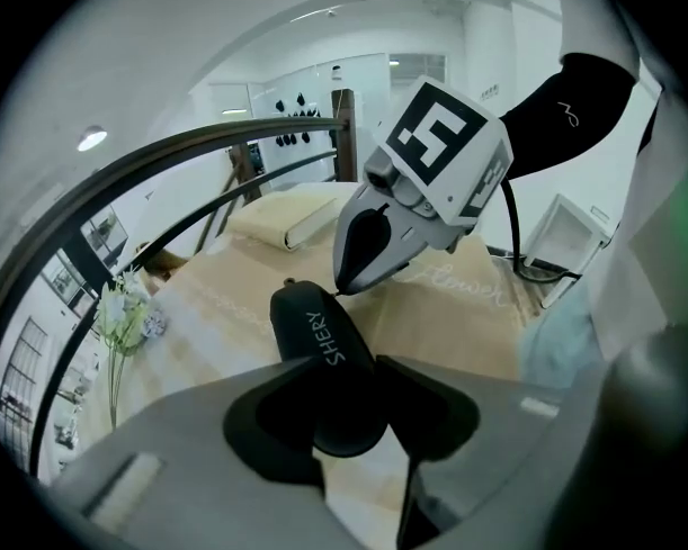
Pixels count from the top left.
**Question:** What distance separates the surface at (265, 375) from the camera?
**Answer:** About 6.7 centimeters from the camera.

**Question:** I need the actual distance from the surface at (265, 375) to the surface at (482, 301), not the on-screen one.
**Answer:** The distance is about 24.1 centimeters.

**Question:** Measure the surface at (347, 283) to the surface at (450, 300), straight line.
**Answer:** 13.2 centimeters

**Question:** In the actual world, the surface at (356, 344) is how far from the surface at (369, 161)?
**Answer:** About 13.6 centimeters.

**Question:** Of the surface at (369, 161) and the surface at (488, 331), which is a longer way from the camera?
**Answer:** That would be the surface at (488, 331).

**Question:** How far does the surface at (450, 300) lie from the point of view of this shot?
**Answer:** Its depth is about 18.8 centimeters.

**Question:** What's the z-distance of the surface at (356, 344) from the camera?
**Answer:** Its depth is about 11.4 centimeters.

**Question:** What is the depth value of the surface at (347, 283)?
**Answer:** It's about 17.3 centimeters away.

